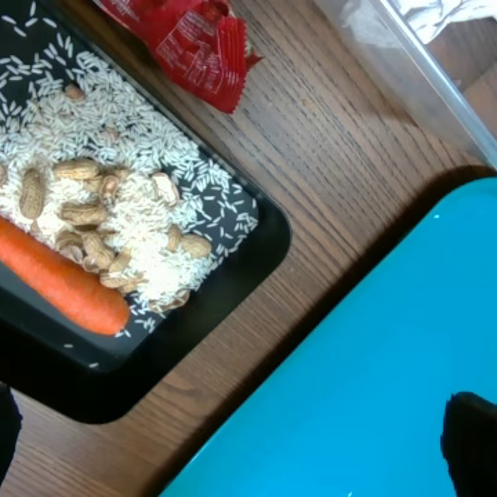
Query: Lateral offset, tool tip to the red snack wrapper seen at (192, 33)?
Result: 1.8 centimeters left
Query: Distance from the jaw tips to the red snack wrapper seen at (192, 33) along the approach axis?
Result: 16.3 centimeters
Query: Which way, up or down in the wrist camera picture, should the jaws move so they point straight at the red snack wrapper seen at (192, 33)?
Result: Up
